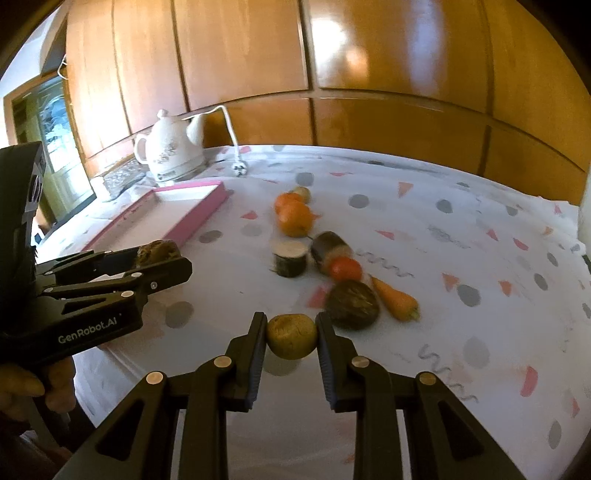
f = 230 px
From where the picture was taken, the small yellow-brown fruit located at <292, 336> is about 99 mm away.
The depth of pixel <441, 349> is 142 mm.
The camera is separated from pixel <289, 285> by 210 mm.
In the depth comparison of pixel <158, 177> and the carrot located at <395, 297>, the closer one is the carrot located at <395, 297>.
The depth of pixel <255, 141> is 523 mm.
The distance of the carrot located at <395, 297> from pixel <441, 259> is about 99 mm.
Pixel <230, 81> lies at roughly 426 mm from the camera.
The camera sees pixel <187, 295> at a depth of 207 mm.
